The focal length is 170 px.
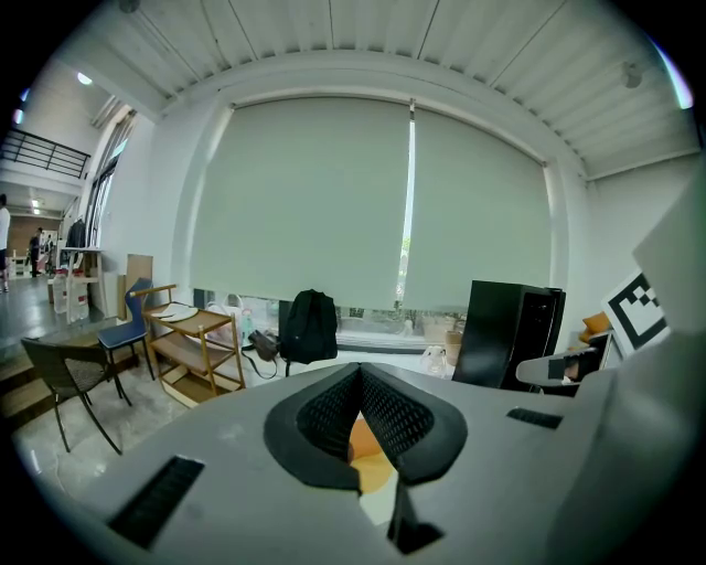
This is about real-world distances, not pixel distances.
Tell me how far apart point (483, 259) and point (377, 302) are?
91.2 cm

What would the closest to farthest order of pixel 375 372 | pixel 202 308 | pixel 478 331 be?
pixel 375 372
pixel 478 331
pixel 202 308

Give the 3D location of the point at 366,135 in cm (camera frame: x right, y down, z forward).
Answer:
(8.3, -112.4, 102.7)

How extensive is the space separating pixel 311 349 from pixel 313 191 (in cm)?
105.3

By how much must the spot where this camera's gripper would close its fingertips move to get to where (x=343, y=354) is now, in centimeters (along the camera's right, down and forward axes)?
(-9.8, 47.8, 105.5)

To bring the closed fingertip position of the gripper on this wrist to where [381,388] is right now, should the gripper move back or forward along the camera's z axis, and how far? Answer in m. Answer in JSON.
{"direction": "back", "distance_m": 0.027}

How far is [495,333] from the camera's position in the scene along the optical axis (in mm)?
677

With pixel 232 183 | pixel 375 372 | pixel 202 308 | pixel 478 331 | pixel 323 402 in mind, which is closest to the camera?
pixel 323 402

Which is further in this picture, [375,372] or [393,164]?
[393,164]

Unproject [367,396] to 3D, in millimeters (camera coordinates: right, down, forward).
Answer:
(8, 73, 94)

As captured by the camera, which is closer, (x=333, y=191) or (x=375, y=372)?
(x=375, y=372)

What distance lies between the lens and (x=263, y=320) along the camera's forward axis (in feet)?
4.555

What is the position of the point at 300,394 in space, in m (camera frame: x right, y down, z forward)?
(-0.026, 0.052, 0.067)

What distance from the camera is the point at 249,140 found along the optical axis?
3.254 feet

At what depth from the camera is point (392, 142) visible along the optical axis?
1.040 m

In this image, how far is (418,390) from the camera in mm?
71

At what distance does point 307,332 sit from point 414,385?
40.27 inches

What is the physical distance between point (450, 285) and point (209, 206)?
1.987 m

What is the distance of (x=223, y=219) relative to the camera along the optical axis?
104.0cm

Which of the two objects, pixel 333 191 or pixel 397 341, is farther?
pixel 397 341

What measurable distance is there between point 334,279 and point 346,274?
0.296 feet

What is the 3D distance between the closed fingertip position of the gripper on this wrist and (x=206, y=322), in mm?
1001

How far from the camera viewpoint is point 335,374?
0.092 meters

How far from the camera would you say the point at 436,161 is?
1057 millimetres

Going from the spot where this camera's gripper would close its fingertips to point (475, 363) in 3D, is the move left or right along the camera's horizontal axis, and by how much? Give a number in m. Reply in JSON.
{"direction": "right", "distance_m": 0.669}

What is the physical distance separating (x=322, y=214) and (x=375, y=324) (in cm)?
111.1

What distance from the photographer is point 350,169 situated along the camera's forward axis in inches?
41.39
